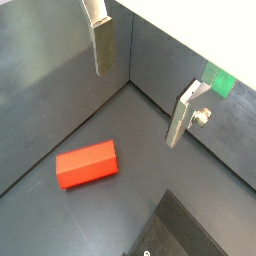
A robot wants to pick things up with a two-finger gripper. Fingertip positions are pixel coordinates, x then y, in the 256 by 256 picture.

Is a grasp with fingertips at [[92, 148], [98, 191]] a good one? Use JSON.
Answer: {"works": true}

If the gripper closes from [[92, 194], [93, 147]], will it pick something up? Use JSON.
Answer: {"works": true}

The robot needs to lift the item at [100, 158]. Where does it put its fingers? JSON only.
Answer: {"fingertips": [[68, 207], [77, 148]]}

